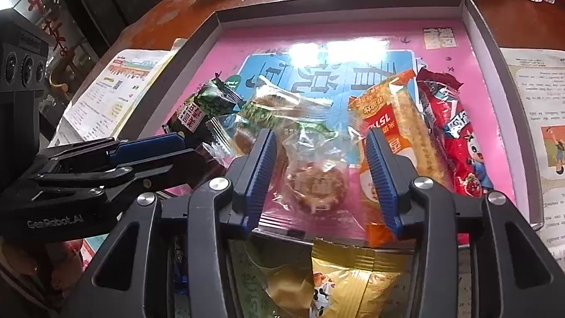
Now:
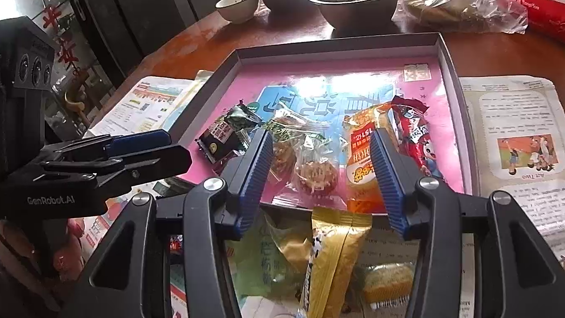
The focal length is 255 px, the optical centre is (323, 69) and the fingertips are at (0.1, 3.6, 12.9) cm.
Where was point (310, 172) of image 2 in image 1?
[309, 183]
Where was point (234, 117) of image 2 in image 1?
[206, 97]
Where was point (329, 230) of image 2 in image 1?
[339, 278]
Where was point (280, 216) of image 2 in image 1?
[266, 248]
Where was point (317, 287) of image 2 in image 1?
out of view
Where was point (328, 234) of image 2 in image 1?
[338, 284]
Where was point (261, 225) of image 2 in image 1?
[242, 253]
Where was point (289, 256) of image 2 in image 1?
[281, 302]
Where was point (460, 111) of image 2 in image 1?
[503, 89]
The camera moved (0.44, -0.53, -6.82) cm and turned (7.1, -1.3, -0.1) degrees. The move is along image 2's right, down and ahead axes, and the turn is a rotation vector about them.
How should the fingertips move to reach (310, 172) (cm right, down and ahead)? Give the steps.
Same point in image 1: (309, 183)
Lens distortion: small
With the camera's turn undone = (309, 183) rotated by (-7.1, 1.3, 0.1) degrees = (314, 223)
Parallax in y = 223 − 172 = 51 px
Pixels from centre = 223 − 69 = 154 px
Depth = (focal length × move down − pixels from centre × move ahead) / parallax = (255 × (-0.53) − 154 × (-6.82)) / 51 = (-135.15 − (-1050.28)) / 51 = 915.13 / 51 = 17.9 cm
Right of the camera ≈ -1.0 cm
Down from the camera ≈ 7.7 cm
Offset = (right, down, depth) − fingertips = (-1.0, 7.7, 17.9) − (0.1, 3.6, 12.9) = (-1.1, 4.1, 5.0) cm
Would closing now pinch that exact spot? no
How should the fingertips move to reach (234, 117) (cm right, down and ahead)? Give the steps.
Same point in image 1: (206, 97)
Lens distortion: too large to triangulate
Depth ≈ 25.8 cm
Right of the camera ≈ -9.5 cm
Down from the camera ≈ 5.2 cm
Offset = (right, down, depth) − fingertips = (-9.5, 5.2, 25.8) − (0.1, 3.6, 12.9) = (-9.6, 1.6, 12.9) cm
Would closing now pinch that exact spot? no
